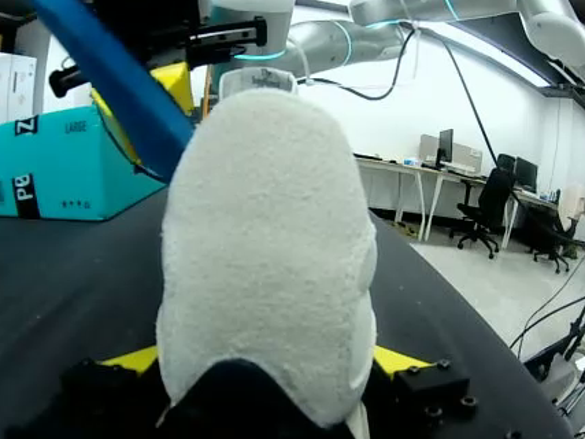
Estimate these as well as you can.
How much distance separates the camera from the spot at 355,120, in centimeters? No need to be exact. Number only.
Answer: 302
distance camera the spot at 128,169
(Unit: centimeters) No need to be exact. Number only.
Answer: 38
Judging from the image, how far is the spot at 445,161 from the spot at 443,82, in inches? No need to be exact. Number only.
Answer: 40
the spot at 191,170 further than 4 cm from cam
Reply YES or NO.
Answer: YES
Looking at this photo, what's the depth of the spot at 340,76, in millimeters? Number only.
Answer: 2860
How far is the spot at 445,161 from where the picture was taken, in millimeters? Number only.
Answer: 2845
